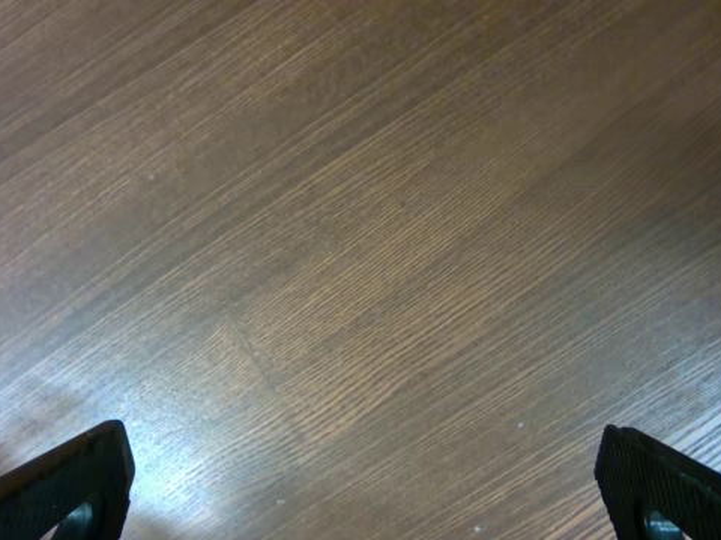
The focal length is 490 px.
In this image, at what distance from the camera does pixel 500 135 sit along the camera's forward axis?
30.2cm

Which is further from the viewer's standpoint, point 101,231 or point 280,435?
point 101,231

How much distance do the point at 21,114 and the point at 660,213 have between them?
422mm

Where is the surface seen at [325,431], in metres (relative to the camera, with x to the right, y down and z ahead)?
(-0.022, 0.099, 0.300)

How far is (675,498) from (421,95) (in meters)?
0.28

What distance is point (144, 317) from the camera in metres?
0.32

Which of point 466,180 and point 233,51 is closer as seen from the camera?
point 466,180

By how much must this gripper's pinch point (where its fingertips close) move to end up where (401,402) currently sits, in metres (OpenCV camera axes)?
(0.022, 0.047, 0.202)

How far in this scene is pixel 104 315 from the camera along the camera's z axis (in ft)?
1.05

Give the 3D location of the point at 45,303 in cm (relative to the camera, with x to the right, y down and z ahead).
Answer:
(-20.7, 2.2, 32.5)

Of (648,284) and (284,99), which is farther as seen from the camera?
(284,99)

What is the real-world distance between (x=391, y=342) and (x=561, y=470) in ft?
0.41

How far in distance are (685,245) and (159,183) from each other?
33.3 centimetres

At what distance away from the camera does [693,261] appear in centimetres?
28.5

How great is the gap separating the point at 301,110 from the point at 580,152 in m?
0.18

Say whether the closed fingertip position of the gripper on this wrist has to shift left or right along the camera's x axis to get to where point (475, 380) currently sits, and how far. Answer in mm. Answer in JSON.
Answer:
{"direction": "right", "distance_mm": 67}

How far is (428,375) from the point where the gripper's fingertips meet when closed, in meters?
0.21

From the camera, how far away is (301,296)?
1.010ft

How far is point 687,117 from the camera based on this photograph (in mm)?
291

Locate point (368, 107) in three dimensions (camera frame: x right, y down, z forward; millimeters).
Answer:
(5, -105, 312)

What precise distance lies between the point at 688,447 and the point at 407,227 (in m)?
0.21

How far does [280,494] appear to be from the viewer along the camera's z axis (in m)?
0.30

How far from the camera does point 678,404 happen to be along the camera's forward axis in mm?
280

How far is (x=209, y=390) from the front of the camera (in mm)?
310

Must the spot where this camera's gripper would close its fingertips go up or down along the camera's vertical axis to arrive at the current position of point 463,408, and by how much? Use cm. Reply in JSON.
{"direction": "down", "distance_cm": 4.9}
